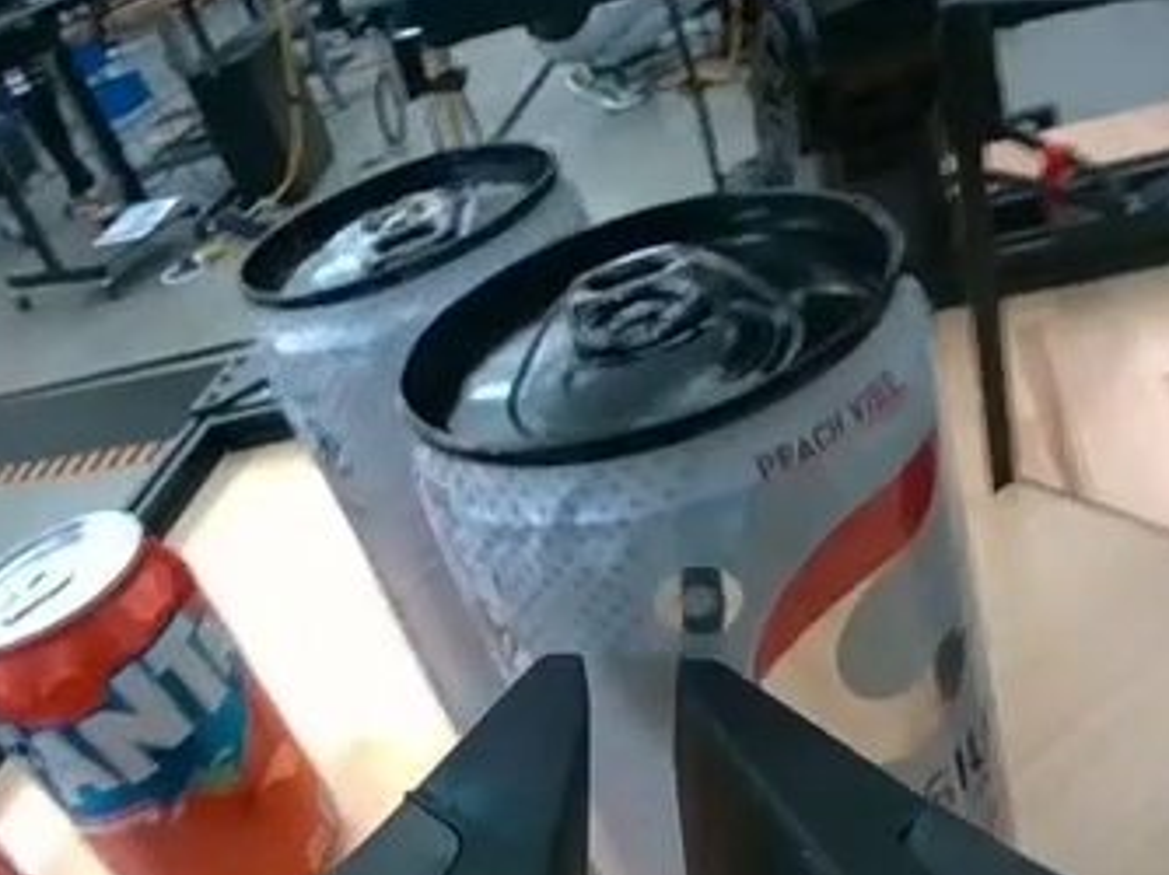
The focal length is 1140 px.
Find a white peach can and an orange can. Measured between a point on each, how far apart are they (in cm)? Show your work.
White peach can: pixel (712, 568), depth: about 10.7 cm
Orange can: pixel (113, 708), depth: about 28.3 cm
Difference across the image: about 12.9 cm
Depth difference = 28.3 - 10.7 = 17.6 cm
Total distance = sqrt(difference across the image^2 + depth difference^2) = sqrt(12.9^2 + 17.6^2) = 21.8 cm
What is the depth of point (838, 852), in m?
0.068
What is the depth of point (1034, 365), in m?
0.443
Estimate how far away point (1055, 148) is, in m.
0.491
